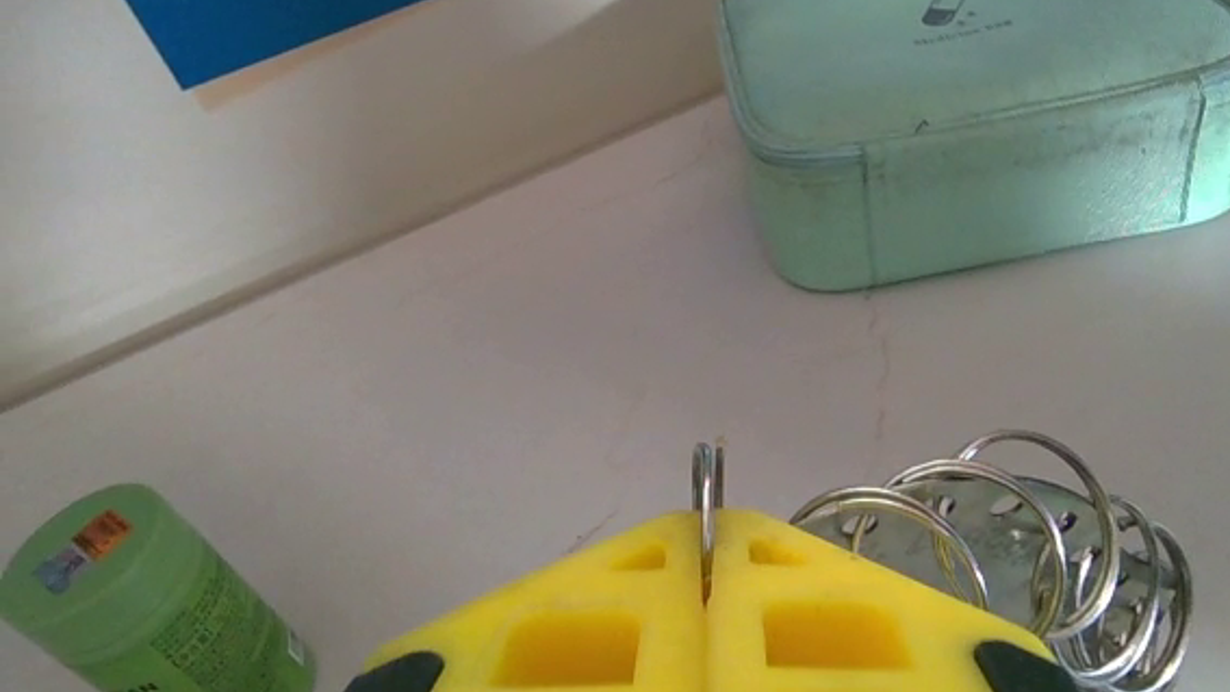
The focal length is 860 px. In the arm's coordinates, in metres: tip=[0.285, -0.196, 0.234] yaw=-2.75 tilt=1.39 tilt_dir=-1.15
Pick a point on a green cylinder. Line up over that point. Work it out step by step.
Green cylinder: at (113, 586)
Spot straight below the gripper: below the image
Gap right in the image ~ -0.200 m
Gap up in the image ~ 0.088 m
Image right, in the arm's axes = (cos(yaw), sin(yaw)) = (cos(-2.75), sin(-2.75)) = (-0.924, -0.382)
Image up, in the arm's axes = (-sin(yaw), cos(yaw)) = (0.382, -0.924)
Move = gap right * image right + gap up * image up = -0.200 * (-0.924, -0.382) + 0.088 * (0.382, -0.924) = (0.218, -0.005) m
New position = tip + move = (0.285, -0.196) + (0.218, -0.005) = (0.503, -0.201) m
Distance to move = sqrt(0.218**2 + (-0.005)**2) = 0.218 m
Lined up to begin with (within 0.02 m)? 0.218 >= 0.02, so no
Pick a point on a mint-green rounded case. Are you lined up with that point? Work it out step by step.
Mint-green rounded case: at (1020, 83)
Spot straight below the gripper: below the image
Gap right in the image ~ 0.132 m
Gap up in the image ~ 0.311 m
Image right, in the arm's axes = (cos(yaw), sin(yaw)) = (cos(-2.75), sin(-2.75)) = (-0.924, -0.382)
Image up, in the arm's axes = (-sin(yaw), cos(yaw)) = (0.382, -0.924)
Move = gap right * image right + gap up * image up = 0.132 * (-0.924, -0.382) + 0.311 * (0.382, -0.924) = (-0.003, -0.338) m
New position = tip + move = (0.285, -0.196) + (-0.003, -0.338) = (0.282, -0.534) m
Distance to move = sqrt((-0.003)**2 + (-0.338)**2) = 0.338 m
Lined up (within 0.02 m)? 0.338 >= 0.02, so no
